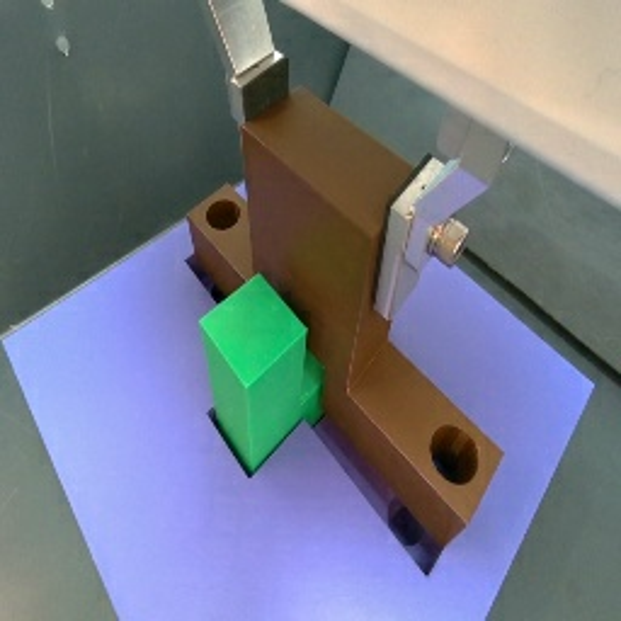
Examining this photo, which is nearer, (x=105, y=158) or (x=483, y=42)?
(x=483, y=42)

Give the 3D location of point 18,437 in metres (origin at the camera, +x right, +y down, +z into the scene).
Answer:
(-0.171, 0.058, 0.225)

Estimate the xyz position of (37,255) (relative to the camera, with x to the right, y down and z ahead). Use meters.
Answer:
(-0.186, -0.028, 0.262)

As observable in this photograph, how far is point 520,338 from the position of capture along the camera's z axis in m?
0.222

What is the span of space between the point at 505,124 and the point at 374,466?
13.6cm

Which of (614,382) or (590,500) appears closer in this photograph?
(590,500)

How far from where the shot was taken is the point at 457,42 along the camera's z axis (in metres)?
0.069

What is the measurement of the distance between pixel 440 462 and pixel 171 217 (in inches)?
10.20

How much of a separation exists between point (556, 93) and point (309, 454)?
0.146 metres

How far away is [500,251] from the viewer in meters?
0.313

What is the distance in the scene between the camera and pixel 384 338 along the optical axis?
0.167m

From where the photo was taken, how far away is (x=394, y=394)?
0.163 m

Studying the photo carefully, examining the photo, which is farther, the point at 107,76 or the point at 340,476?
the point at 107,76

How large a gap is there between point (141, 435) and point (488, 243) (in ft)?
0.936

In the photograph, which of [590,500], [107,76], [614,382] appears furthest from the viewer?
[614,382]

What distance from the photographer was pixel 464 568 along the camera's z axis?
15.8 centimetres

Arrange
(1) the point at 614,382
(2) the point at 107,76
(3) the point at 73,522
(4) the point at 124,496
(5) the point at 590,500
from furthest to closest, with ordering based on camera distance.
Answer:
(1) the point at 614,382 > (2) the point at 107,76 > (5) the point at 590,500 > (3) the point at 73,522 > (4) the point at 124,496

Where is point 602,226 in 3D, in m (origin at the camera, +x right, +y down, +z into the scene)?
(0.223, -0.046, 0.279)

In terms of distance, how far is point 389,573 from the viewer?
155mm

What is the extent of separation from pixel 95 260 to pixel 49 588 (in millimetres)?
171

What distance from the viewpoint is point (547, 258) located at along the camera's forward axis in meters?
0.297

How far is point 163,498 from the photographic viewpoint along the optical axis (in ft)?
0.535

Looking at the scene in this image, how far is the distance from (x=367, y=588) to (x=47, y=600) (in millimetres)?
159
